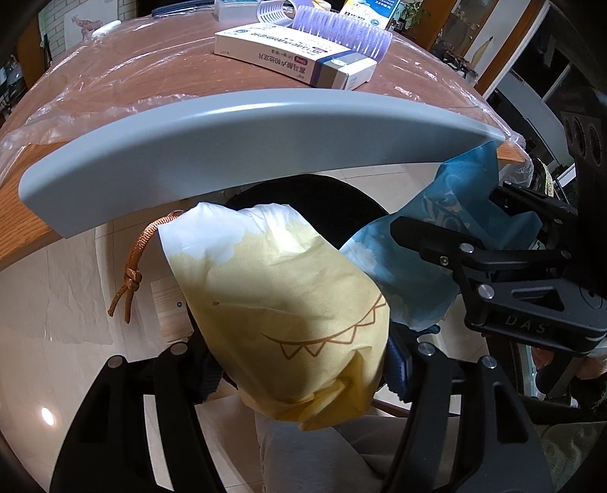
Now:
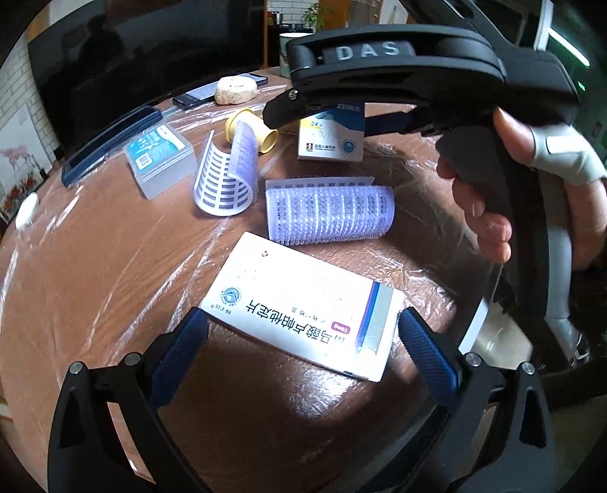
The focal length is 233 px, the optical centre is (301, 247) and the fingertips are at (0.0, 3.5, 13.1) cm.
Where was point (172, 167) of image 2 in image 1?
[250, 8]
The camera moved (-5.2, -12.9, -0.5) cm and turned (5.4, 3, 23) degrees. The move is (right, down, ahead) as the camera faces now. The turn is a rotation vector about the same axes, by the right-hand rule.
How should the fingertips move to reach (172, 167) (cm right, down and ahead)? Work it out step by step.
Match in image 1: (250, 8)
Lens distortion: too large to triangulate
Estimated depth: about 15.7 cm
Right of the camera: about -10.2 cm
Down from the camera: about -6.4 cm
From the fingertips = (right, down, depth) - fingertips = (-10.2, -6.4, 15.7) - (0.0, 3.5, 13.1) = (-10.2, -9.9, 2.6) cm
Between the fingers? no
